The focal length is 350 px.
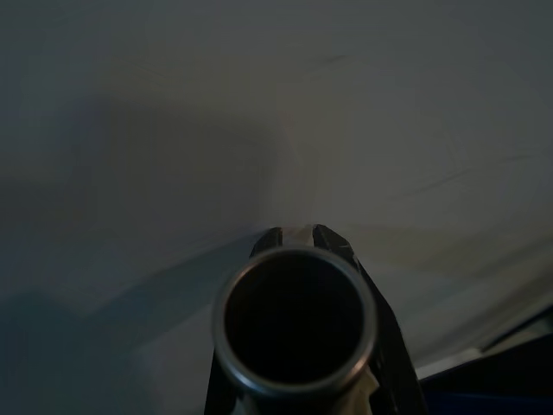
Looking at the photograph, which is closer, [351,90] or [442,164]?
[351,90]

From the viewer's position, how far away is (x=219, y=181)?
0.094 meters

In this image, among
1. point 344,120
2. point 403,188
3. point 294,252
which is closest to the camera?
point 294,252

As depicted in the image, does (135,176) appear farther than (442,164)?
No

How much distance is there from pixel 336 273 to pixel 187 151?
1.82 inches

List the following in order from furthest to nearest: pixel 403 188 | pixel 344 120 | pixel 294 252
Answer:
pixel 403 188, pixel 344 120, pixel 294 252

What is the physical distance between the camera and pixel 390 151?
108 millimetres

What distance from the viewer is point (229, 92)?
80 mm

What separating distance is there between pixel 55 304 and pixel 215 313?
2.69 inches

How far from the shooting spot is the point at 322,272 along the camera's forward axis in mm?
72

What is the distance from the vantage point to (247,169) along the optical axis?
0.094 metres

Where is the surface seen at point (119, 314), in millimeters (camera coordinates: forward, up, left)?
(115, -35, 52)

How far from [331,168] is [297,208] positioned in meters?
0.016

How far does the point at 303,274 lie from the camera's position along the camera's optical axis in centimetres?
7.4

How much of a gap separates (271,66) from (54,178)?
0.185 ft

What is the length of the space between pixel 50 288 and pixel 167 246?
35 millimetres

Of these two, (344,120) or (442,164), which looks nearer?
(344,120)

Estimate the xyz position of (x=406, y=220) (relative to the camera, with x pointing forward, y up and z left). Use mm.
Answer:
(132, -5, -50)

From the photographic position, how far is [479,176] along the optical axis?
0.135m

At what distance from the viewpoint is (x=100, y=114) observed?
74 mm

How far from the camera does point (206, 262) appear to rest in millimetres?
111

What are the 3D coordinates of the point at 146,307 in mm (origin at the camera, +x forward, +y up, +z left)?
(116, -33, 43)

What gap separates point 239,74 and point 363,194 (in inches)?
2.28
